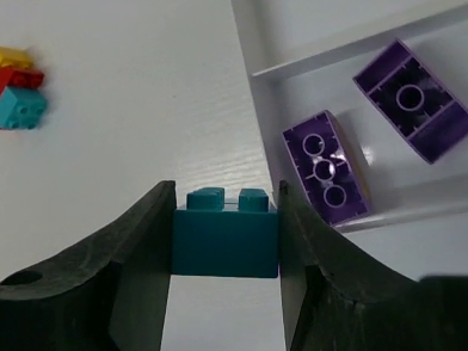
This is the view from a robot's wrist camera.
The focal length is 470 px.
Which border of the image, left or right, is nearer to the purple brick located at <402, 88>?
Right
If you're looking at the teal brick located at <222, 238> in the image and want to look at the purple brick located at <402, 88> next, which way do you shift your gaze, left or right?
Right
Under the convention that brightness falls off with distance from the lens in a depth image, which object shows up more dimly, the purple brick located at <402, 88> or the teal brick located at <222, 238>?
The purple brick
